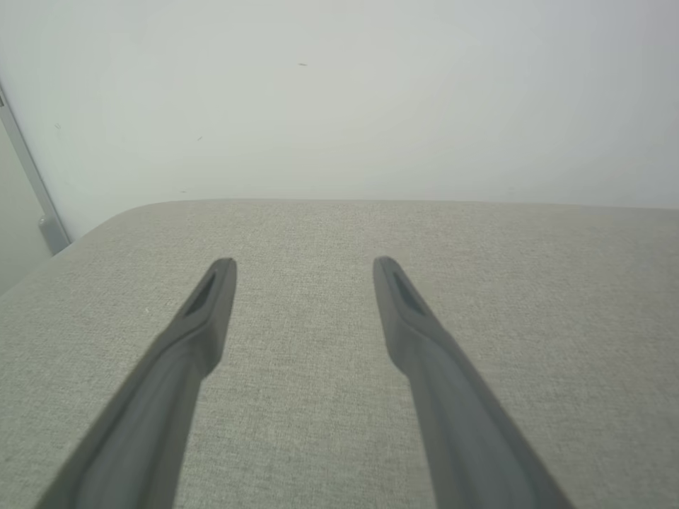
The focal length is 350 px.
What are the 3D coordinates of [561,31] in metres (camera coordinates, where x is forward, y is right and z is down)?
(0.512, 0.331, -0.333)

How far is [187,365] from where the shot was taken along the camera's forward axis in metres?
0.07

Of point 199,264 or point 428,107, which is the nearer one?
point 199,264

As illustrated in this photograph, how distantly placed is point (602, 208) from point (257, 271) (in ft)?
1.42

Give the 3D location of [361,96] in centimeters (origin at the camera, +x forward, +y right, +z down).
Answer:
(58.2, 3.6, -26.8)

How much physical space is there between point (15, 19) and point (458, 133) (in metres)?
0.82

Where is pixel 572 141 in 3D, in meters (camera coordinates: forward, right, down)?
(0.596, 0.393, -0.191)

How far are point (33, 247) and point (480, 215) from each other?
0.91 meters

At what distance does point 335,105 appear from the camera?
592mm

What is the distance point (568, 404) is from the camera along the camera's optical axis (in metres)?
0.21

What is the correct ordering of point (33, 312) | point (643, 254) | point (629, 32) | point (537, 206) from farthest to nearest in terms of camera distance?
1. point (629, 32)
2. point (537, 206)
3. point (643, 254)
4. point (33, 312)

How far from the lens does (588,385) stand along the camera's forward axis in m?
0.22

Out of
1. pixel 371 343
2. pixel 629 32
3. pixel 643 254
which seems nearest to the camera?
pixel 371 343

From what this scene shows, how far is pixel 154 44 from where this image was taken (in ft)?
1.83

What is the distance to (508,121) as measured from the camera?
23.10 inches

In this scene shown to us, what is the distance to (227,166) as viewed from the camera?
0.67m

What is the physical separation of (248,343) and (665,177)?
0.76m

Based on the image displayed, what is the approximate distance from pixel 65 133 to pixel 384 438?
0.82 m

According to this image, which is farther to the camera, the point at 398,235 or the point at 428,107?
the point at 428,107

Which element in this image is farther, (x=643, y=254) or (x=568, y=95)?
(x=568, y=95)

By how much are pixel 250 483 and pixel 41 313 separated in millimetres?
260

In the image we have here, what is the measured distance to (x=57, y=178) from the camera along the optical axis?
2.338ft

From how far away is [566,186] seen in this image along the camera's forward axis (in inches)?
25.20
